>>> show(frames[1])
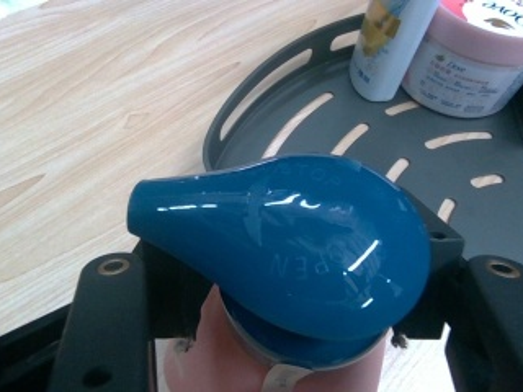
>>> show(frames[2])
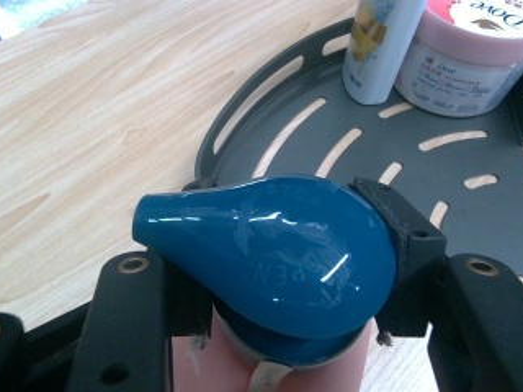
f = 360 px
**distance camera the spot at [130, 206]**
~23.9cm

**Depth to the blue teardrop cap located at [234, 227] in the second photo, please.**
~7.5cm

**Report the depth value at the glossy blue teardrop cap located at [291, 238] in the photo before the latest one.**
~6.4cm

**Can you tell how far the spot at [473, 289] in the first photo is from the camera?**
~6.9cm

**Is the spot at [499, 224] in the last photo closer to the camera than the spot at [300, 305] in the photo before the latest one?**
no

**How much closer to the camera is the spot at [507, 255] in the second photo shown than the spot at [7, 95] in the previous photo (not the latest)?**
4.9cm

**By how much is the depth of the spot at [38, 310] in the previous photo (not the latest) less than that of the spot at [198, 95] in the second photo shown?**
10.9cm

